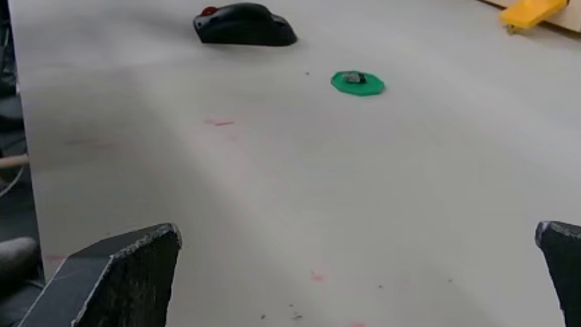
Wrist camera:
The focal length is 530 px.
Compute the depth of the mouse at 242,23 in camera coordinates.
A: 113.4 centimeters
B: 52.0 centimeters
B: 52.0 centimeters
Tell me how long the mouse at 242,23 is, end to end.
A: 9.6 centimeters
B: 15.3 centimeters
A: 9.6 centimeters
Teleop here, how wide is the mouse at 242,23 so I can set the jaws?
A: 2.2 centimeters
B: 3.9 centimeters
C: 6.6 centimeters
B: 3.9 centimeters
